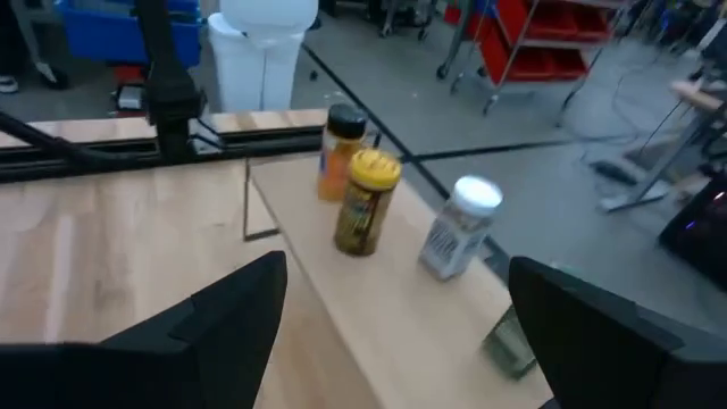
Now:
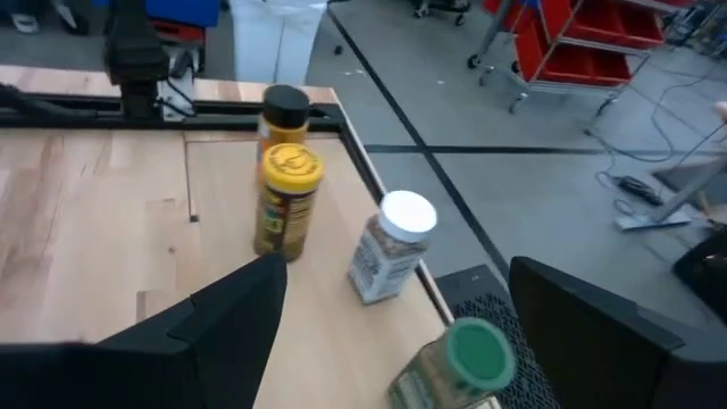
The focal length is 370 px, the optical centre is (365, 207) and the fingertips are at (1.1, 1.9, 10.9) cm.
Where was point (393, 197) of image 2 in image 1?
[463, 181]
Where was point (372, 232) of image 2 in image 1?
[447, 214]
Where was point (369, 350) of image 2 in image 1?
[458, 317]
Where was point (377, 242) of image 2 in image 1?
[453, 221]
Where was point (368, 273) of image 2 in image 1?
[445, 250]
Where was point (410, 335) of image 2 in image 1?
[488, 302]
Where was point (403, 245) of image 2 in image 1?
[475, 221]
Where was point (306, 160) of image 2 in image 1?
[387, 160]
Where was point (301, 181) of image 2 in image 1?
[387, 178]
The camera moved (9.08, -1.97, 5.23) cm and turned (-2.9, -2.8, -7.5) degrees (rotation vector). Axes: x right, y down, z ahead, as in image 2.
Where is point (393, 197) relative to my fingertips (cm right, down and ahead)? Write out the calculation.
Same point in image 1: (463, 181)
Lens distortion: small
With the camera's turn undone = (463, 181) rotated by (2.9, 2.8, 7.5) degrees = (487, 176)
Disparity in x = 487 - 393 = 94 px
Pixels from centre = 487 - 365 = 122 px
Depth = (focal length * move right - pixels from centre * move ahead) / disparity = (370 * 9.08 - 122 * 5.23) / 94 = (3359.6 - 638.06) / 94 = 2721.54 / 94 = 29.0 cm
Right of the camera = (x - centre x) * depth / focal length = (393 - 365) * 29.0 / 370 = 2.2 cm
Down from the camera = (y - centre y) * depth / focal length = (197 - 207) * 29.0 / 370 = -0.8 cm
From the fingertips = (right, down, depth) - fingertips = (2.2, -0.8, 29.0) - (1.1, 1.9, 10.9) = (1.1, -2.7, 18.1) cm
Would closing now pinch that exact spot? no
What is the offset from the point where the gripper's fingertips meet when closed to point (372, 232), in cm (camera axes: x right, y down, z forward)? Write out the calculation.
Same point in image 1: (447, 214)
Lens distortion: small
With the camera's turn undone = (447, 214) rotated by (2.9, 2.8, 7.5) degrees = (466, 207)
Disparity in x = 466 - 372 = 94 px
Pixels from centre = 466 - 365 = 101 px
Depth = (focal length * move right - pixels from centre * move ahead) / disparity = (370 * 9.08 - 101 * 5.23) / 94 = (3359.6 - 528.23) / 94 = 2831.37 / 94 = 30.1 cm
Right of the camera = (x - centre x) * depth / focal length = (372 - 365) * 30.1 / 370 = 0.6 cm
Down from the camera = (y - centre y) * depth / focal length = (232 - 207) * 30.1 / 370 = 2.0 cm
From the fingertips = (right, down, depth) - fingertips = (0.6, 2.0, 30.1) - (1.1, 1.9, 10.9) = (-0.5, 0.1, 19.2) cm
Would closing now pinch that exact spot? no
